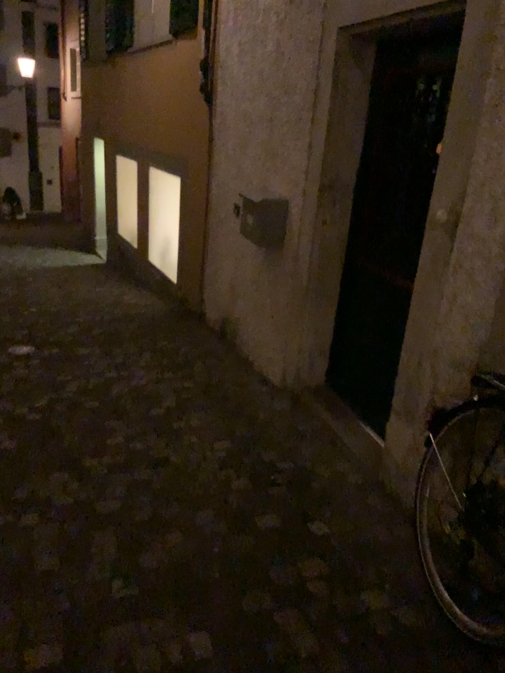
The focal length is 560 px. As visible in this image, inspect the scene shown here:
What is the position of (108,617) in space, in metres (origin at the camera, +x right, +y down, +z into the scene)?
(-0.42, 0.85, 1.64)

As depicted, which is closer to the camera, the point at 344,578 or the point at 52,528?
the point at 344,578

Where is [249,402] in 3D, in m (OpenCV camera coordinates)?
(-0.01, 0.44, 3.35)

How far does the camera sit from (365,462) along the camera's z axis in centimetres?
263

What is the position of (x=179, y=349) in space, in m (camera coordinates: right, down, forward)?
(-0.56, 0.16, 4.32)

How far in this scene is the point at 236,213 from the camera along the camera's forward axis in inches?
137

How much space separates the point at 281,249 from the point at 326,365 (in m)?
0.75

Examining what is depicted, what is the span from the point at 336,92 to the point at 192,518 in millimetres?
2112

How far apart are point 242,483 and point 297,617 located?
791mm

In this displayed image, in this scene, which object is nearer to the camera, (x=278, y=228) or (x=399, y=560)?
(x=399, y=560)

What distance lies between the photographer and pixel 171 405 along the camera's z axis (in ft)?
10.7

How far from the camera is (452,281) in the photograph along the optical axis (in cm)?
191

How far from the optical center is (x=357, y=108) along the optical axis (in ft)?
9.10

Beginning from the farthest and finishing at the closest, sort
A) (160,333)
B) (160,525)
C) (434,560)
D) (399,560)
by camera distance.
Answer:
(160,333)
(160,525)
(399,560)
(434,560)

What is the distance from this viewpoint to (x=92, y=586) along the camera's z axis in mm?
1771

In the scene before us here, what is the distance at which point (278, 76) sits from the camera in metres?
3.36

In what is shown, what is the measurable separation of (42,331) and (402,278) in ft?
10.5

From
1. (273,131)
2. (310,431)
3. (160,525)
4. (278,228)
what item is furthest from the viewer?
(273,131)

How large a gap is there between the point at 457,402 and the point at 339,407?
1.32 meters

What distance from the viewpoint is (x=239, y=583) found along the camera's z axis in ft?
5.92

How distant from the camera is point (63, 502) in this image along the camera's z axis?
7.34 ft

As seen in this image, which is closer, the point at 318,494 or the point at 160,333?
the point at 318,494

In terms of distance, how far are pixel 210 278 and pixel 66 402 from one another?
2060mm
